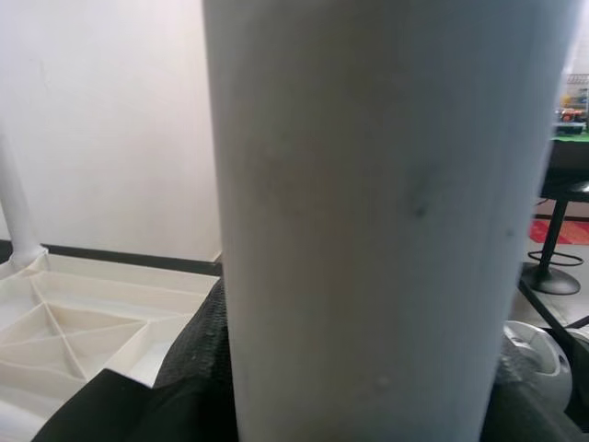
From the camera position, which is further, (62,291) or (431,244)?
(62,291)

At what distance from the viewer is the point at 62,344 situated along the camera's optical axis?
468mm

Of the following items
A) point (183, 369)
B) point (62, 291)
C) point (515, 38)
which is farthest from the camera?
point (62, 291)

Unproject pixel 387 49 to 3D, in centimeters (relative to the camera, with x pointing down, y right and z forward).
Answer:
(-1.9, 1.0, 4.2)

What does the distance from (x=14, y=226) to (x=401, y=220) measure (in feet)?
2.325

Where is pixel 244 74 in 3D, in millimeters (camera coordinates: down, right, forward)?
(-19, -7, 49)

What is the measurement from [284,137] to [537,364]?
10.55 inches

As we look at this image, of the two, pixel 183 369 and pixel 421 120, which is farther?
pixel 183 369

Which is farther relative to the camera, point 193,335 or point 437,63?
point 193,335

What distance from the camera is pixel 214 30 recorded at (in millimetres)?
51

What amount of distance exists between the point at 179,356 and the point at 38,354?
50.1 centimetres

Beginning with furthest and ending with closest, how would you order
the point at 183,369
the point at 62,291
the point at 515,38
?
the point at 62,291
the point at 183,369
the point at 515,38

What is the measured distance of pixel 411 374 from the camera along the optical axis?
0.055 m

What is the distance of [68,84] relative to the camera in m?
0.758

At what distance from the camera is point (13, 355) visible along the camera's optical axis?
1.475ft

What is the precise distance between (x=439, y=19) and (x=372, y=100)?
0.011 metres

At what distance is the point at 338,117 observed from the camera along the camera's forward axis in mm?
45

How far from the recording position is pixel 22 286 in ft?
1.914

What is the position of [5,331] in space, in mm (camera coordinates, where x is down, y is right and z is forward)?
(147, -388, 492)

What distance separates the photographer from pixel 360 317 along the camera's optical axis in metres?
0.051

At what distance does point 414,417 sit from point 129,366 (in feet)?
1.475

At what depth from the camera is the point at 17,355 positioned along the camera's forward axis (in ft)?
1.477
